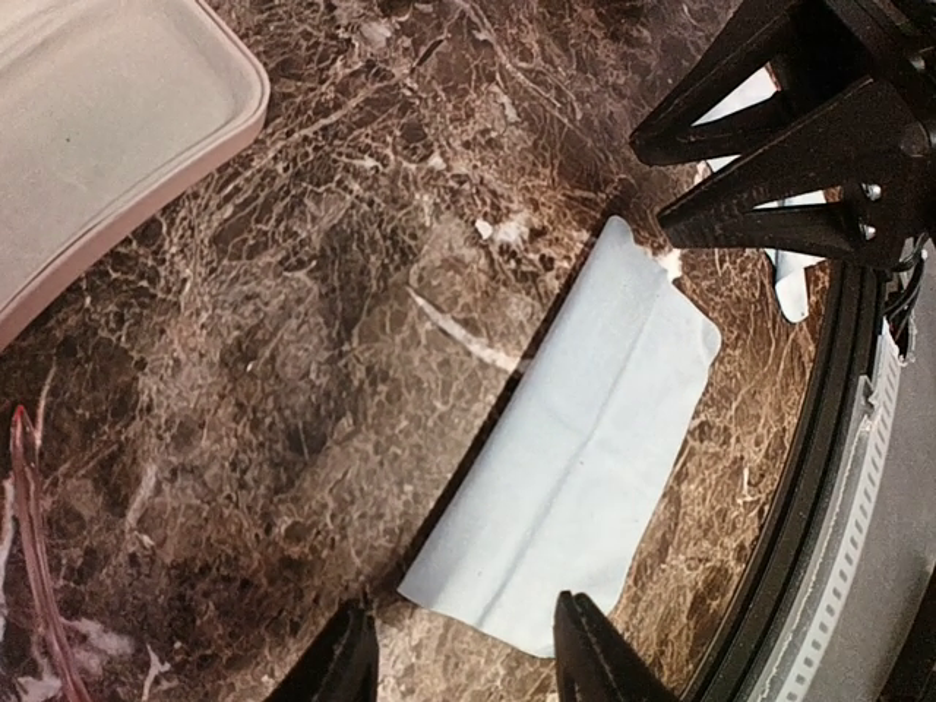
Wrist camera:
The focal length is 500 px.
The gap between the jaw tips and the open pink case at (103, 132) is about 148 mm.
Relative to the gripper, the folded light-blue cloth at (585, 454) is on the right.
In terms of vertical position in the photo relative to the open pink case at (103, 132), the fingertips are further down.
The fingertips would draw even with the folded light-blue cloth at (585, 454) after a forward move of 62 mm.
